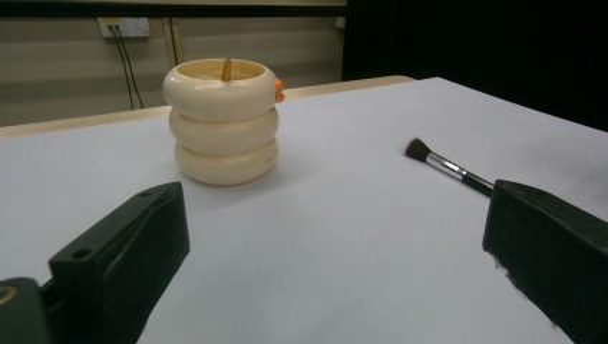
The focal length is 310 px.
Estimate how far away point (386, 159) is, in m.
0.363
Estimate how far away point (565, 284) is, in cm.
6.5
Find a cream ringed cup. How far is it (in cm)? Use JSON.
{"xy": [221, 122], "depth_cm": 26.2}
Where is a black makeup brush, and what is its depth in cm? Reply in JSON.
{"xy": [449, 166], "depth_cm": 33.9}
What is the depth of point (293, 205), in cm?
28.2
